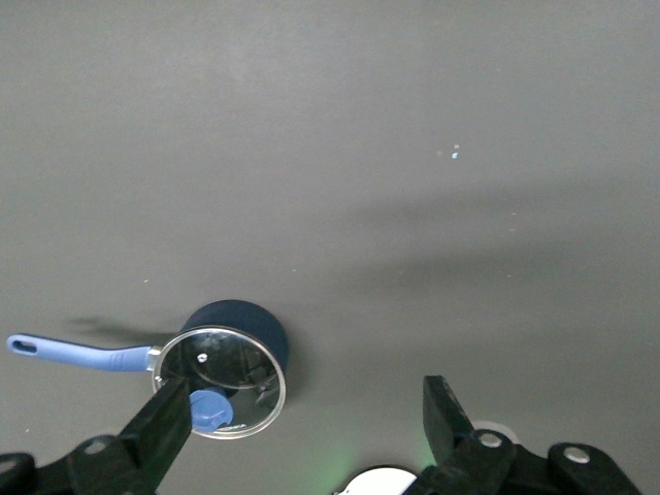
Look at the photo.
[request] What distance separates point [355, 259] from the long handle at [83, 355]? [m]
[reply] 0.370
[request] Which of point [142, 417] and the long handle at [83, 355] is at the greater distance from the camera?
[reply] long handle at [83, 355]
[request] For this image, determine the depth of point [81, 454]. [m]
[reply] 0.102
[request] Compute the depth of point [54, 94] in camera coordinates. [m]
[reply] 0.480
[request] Say the depth of point [611, 310]. [m]
[reply] 0.556
